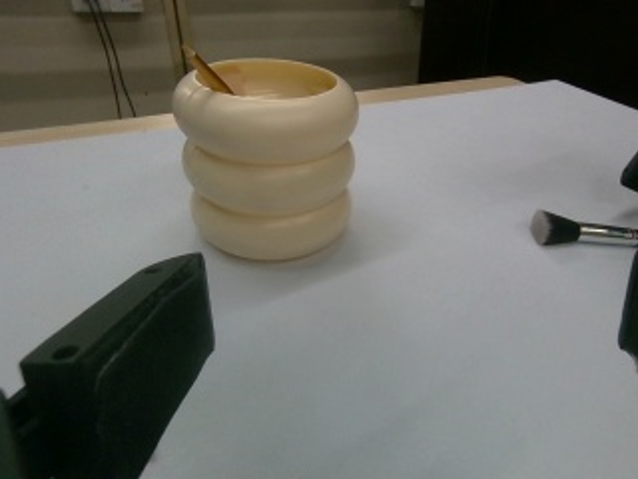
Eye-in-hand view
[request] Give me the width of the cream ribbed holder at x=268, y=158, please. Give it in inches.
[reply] 3.8 in
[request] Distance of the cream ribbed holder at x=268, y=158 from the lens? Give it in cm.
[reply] 22.0 cm
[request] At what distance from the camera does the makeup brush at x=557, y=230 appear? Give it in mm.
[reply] 302 mm
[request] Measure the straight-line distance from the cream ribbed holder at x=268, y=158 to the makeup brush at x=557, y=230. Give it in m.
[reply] 0.203 m
